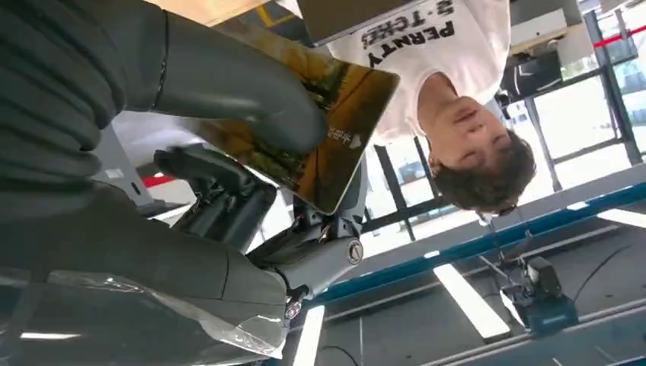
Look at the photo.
i need the depth for point 583,219 3.68 metres
Which one is more in the foreground, point 438,253 or point 375,203? point 438,253
Is it more than 1.1 metres from the camera to point 609,337? Answer yes or no. yes
Is point 580,142 less than 2 metres away from where the picture was taken? Answer yes or no. no
Would you say point 580,32 lies more than 1.3 metres from where the camera is? Answer yes or no. yes
Point 538,348 — depth? 1.84 metres
Please give distance of point 580,142 from point 583,219. 1.25 metres
